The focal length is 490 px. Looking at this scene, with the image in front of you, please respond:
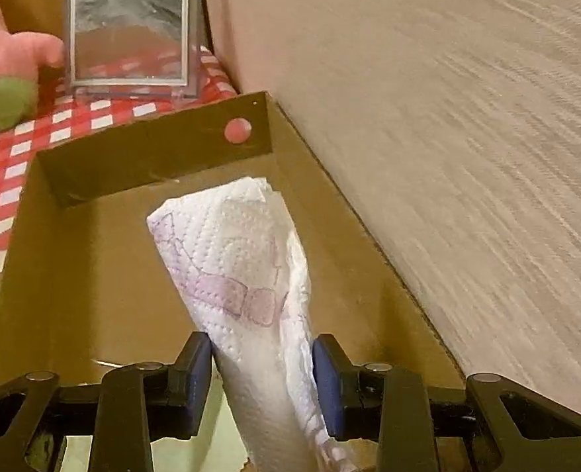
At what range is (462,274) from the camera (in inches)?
7.14

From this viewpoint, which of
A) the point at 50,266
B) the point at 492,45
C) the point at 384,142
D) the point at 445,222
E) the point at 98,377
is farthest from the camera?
the point at 50,266

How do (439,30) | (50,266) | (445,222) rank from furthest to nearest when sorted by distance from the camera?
(50,266)
(445,222)
(439,30)

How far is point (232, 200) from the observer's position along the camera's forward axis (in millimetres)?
138

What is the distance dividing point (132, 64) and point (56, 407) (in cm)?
55.8

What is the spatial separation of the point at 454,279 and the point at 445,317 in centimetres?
2.4

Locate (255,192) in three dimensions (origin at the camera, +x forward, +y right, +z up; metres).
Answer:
(0.141, -0.010, 0.012)

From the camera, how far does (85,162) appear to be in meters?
0.397

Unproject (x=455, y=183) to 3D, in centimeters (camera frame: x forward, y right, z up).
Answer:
(17.1, 6.0, 1.9)

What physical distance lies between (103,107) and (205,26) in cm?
21.8

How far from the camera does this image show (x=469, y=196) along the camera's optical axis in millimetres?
163

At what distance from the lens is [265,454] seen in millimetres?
133

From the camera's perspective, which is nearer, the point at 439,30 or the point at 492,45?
the point at 492,45

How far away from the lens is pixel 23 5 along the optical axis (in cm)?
59.9

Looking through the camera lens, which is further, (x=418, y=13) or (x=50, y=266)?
(x=50, y=266)

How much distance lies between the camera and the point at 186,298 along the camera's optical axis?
0.139 m

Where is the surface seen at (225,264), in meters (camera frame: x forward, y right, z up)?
(0.135, -0.018, -0.008)

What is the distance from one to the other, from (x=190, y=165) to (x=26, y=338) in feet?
0.734

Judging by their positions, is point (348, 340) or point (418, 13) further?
point (348, 340)

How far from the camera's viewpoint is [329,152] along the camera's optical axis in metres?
0.309

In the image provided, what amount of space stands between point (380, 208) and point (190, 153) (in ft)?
0.746

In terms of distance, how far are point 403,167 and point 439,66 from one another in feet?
0.199

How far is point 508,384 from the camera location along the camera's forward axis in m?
0.089
